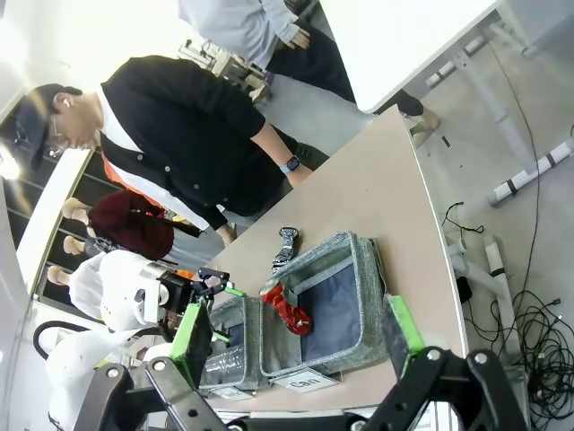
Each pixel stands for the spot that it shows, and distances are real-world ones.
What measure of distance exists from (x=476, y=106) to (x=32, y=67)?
610.9cm

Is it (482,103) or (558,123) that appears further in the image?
(482,103)

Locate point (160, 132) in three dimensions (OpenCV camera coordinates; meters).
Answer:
(-0.352, -0.246, 0.833)

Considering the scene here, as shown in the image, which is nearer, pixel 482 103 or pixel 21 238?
pixel 482 103

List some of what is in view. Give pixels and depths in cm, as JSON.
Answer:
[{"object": "basket", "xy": [368, 270], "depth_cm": 51.3}, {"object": "dark can", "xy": [285, 247], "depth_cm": 80.6}]

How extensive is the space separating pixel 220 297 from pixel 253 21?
3.658 ft

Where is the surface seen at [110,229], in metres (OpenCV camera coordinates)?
(-1.326, 0.059, 2.206)

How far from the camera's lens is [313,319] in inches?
25.99

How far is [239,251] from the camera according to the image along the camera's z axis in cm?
111.1

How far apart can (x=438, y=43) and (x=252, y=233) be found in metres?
0.79

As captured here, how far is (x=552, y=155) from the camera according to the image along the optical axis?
107.2cm

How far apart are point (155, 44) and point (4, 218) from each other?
3.75m

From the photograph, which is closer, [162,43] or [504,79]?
[504,79]

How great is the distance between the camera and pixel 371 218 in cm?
64.0

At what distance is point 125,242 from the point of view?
2.29 metres

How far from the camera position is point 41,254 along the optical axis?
194.95 inches

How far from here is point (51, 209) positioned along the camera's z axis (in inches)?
218.69

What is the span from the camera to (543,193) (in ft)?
3.65
